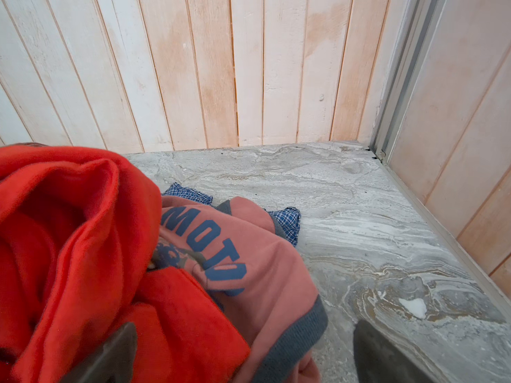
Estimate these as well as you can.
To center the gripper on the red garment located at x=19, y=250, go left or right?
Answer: left
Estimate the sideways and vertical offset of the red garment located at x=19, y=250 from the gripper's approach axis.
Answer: 8.4 centimetres to the left, 3.3 centimetres up
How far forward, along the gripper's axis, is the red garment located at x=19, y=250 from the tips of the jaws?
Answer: 1.0 centimetres
